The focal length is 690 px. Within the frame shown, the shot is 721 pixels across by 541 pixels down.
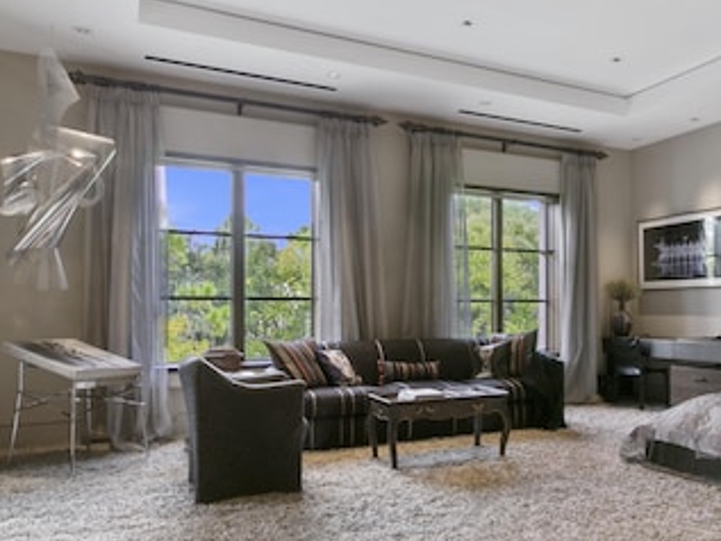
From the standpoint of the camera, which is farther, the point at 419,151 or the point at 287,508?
the point at 419,151

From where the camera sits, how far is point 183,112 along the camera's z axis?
5894 millimetres

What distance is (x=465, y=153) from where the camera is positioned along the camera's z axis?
6756 mm

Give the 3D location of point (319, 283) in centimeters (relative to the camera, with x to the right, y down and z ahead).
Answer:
(-30, 11, 611)

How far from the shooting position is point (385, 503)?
348 cm

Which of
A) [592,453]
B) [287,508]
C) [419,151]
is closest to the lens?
[287,508]

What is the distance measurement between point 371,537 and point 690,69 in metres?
4.52

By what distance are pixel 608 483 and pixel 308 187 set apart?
3.75 m

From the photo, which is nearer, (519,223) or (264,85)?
(264,85)

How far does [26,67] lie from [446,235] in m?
3.39

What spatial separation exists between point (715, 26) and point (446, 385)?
3.28m

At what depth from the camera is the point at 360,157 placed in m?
6.19

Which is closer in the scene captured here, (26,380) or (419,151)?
(26,380)

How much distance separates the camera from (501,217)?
22.8 ft

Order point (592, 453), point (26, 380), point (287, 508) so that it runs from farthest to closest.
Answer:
point (26, 380) > point (592, 453) > point (287, 508)

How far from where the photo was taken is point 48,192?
4.84 meters

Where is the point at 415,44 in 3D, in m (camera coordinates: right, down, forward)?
(0.44, -1.69, 5.28)

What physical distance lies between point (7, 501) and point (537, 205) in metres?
5.20

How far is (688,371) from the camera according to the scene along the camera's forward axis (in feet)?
18.3

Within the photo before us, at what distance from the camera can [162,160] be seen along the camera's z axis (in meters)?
5.70

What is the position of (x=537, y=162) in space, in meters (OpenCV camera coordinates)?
(1.85, -1.12, 7.01)

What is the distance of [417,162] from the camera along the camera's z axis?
6401 mm

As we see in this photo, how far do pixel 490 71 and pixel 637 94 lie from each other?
4.93 ft
